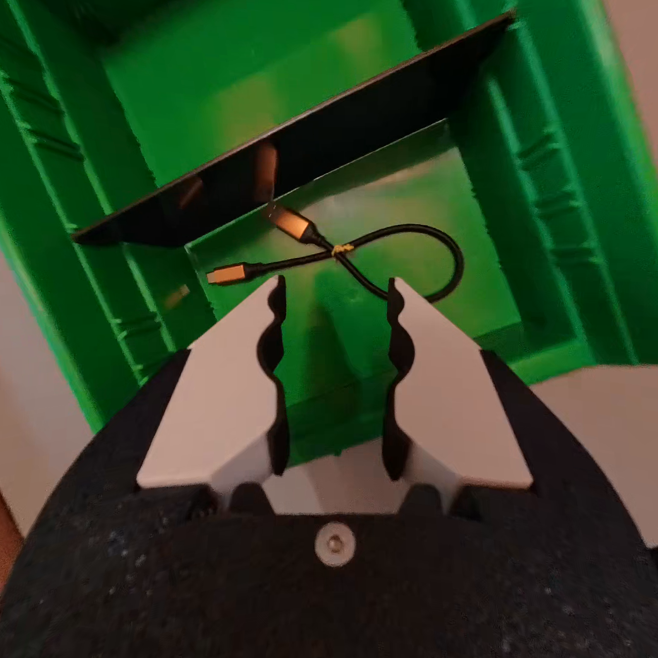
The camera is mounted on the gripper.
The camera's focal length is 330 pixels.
Identify the one closer to the camera: point (626, 488) or point (477, 446).
Point (477, 446)
Identify the one closer to the camera: point (272, 435) or point (558, 415).
Point (272, 435)
Identify the one closer to the camera: point (77, 196) or point (46, 527).
Point (46, 527)
How far are point (626, 488) and point (272, 435) from each other in centimeters? Roughly is fine.
26 cm
What distance is point (141, 215) from the camera at in centimeters? Roughly is fine.
15 cm
Any idea how far point (141, 215) is from point (77, 196) in centimeters? Roughly is fine.
4 cm
Any idea how far point (46, 527) is from point (558, 415) in centimeters? Roughly is fine.
25 cm
